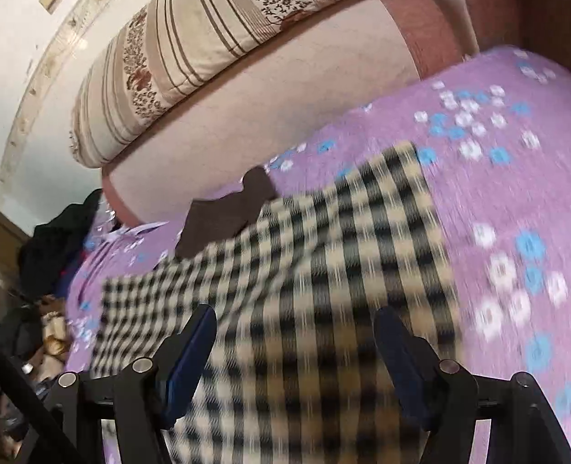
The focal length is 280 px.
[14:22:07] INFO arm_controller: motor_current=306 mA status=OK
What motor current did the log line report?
306 mA

Depth comparison between point (163, 57) and point (483, 237): which is farther?
point (163, 57)

Does the backrest at (263, 103) lie beyond 0.6 meters of the camera? Write 1 for yes and 0 for no.
0

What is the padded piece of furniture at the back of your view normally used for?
It is normally used for sitting or resting on.

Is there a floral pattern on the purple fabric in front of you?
Yes, the purple fabric has a floral pattern.

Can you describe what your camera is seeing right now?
A dark and cream checked cloth item is spread over a purple surface patterned with white and blue flowers. Behind it is a brownish-pink padded piece with a striped, patterned fabric along its top, and black gripper fingers show at the bottom of the view.

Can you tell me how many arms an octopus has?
Eight arms

Tell me if the checked garment at (300, 277) is nearer to the camera than 0.3 meters. Write 1 for yes and 0 for no.
1

I want the one farther from the camera, point (461, 132) or point (152, 111).
point (152, 111)

